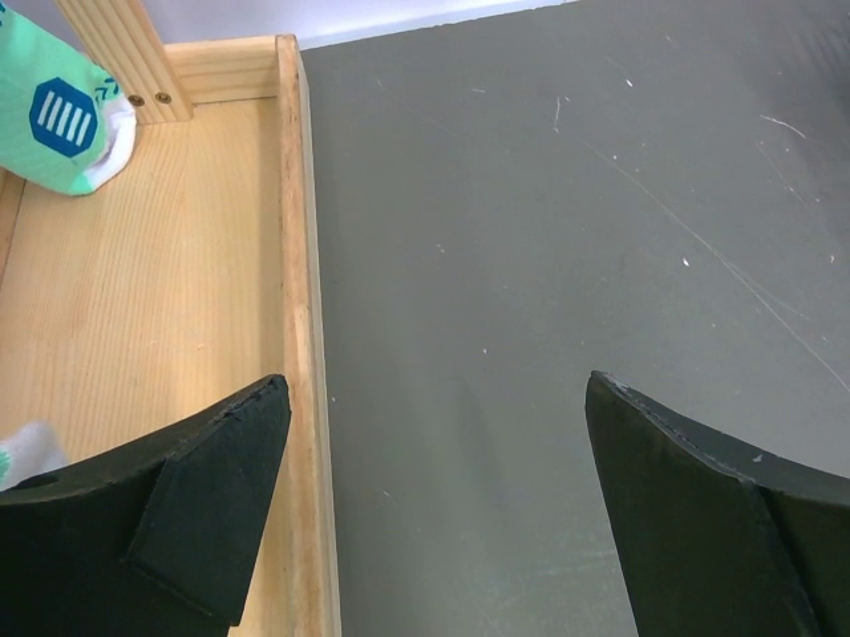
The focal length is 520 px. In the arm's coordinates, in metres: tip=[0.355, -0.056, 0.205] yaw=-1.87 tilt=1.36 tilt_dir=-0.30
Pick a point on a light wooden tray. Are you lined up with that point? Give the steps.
Light wooden tray: pixel (157, 291)
Going straight down, the gripper lands at: (434, 494)
Gap right in the image ≈ -0.197 m
Gap up in the image ≈ 0.133 m
Image right, in the arm's axes = (cos(yaw), sin(yaw)) = (cos(-1.87), sin(-1.87)) = (-0.295, -0.956)
Image up, in the arm's axes = (-sin(yaw), cos(yaw)) = (0.956, -0.295)
Move = gap right × image right + gap up × image up = -0.197 × (-0.295, -0.956) + 0.133 × (0.956, -0.295) = (0.185, 0.149) m
Goal = tip + move = (0.355, -0.056) + (0.185, 0.149) = (0.540, 0.093) m
Length of the move = √(0.185² + 0.149²) = 0.238 m
Lined up (within 0.02 m)? 0.238 ≥ 0.02, so no
